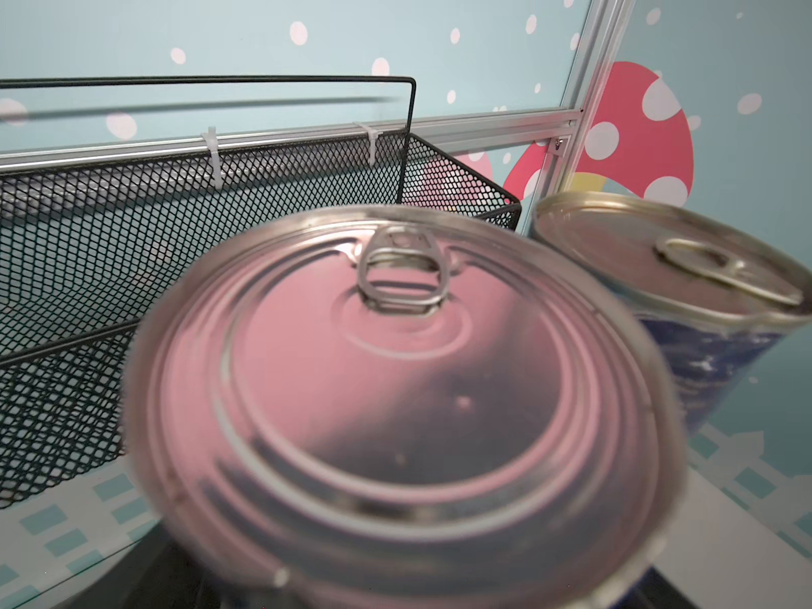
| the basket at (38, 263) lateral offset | Left 0.253m. |
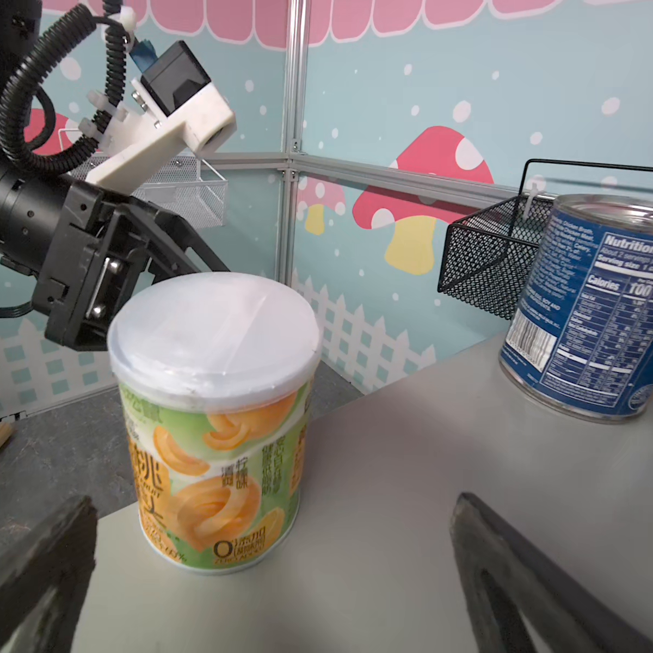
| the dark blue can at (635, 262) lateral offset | Right 0.187m. |
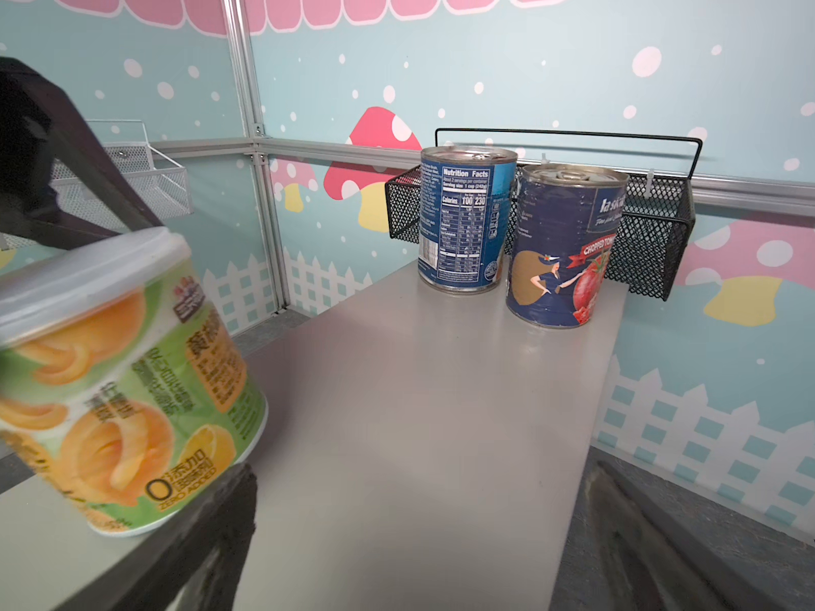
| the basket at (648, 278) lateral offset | Right 0.242m. |
